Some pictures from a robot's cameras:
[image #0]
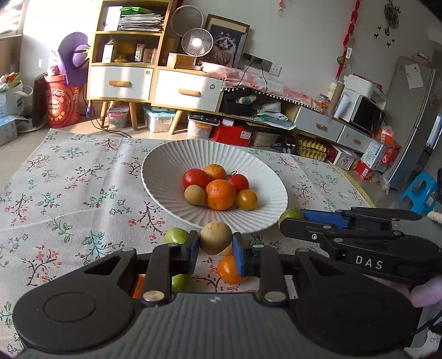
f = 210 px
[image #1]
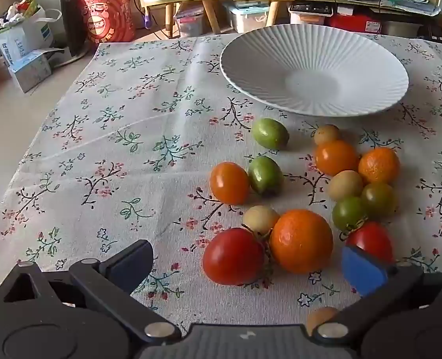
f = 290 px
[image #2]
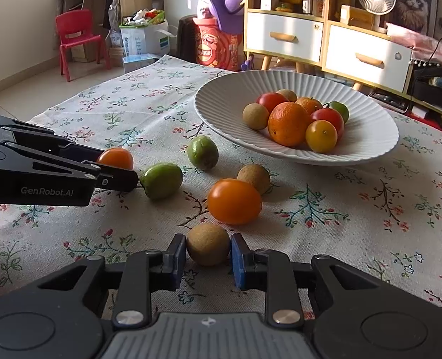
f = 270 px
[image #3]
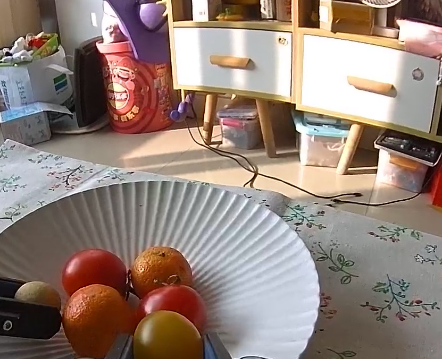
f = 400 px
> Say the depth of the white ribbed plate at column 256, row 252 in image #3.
23.9 cm
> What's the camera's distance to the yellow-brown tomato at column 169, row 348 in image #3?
12.4 cm
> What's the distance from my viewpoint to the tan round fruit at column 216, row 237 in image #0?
14.2 cm
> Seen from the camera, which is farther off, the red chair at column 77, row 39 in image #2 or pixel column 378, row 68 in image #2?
the red chair at column 77, row 39 in image #2
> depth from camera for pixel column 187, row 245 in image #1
21.3 cm
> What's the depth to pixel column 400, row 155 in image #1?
23.6 cm
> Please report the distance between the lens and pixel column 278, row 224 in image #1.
18.0 cm
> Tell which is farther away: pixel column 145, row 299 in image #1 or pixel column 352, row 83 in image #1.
pixel column 352, row 83 in image #1
